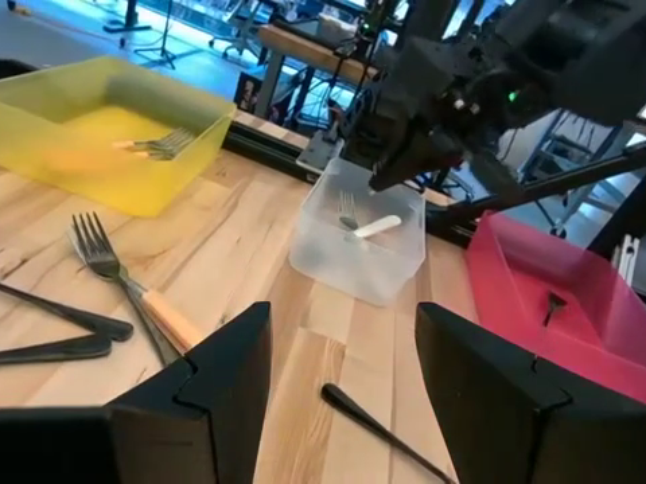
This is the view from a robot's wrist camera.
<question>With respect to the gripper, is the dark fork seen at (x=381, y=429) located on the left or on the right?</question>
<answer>right</answer>
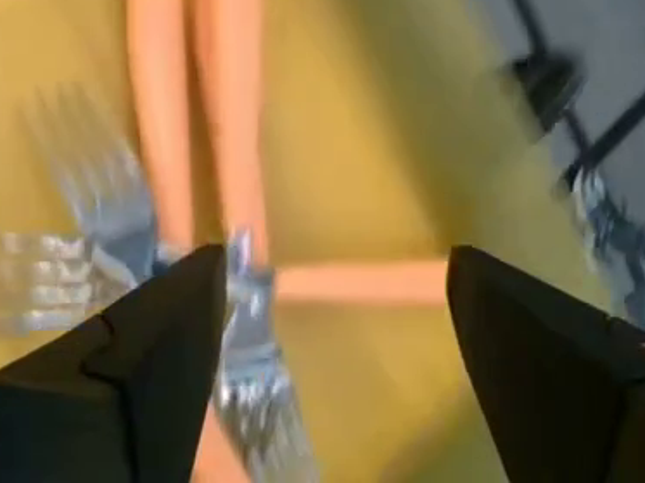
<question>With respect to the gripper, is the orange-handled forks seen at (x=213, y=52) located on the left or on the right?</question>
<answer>left</answer>
